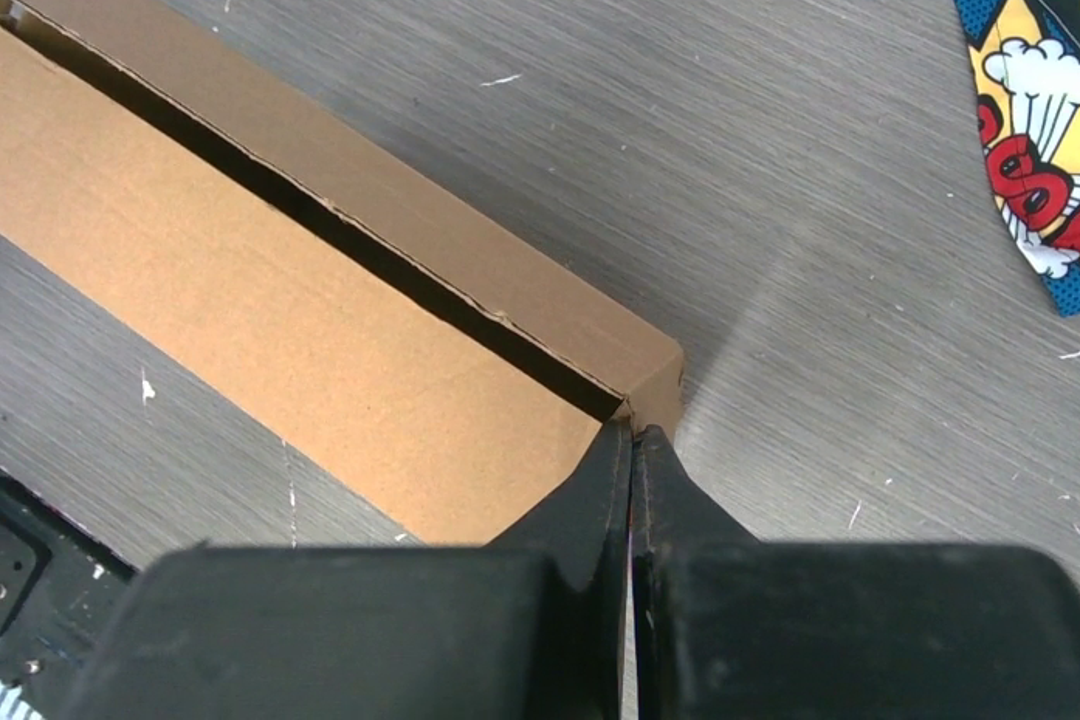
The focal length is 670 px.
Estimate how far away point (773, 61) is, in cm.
36.2
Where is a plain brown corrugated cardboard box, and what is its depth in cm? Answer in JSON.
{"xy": [420, 352], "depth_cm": 19.7}
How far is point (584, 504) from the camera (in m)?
0.095
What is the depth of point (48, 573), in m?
0.424
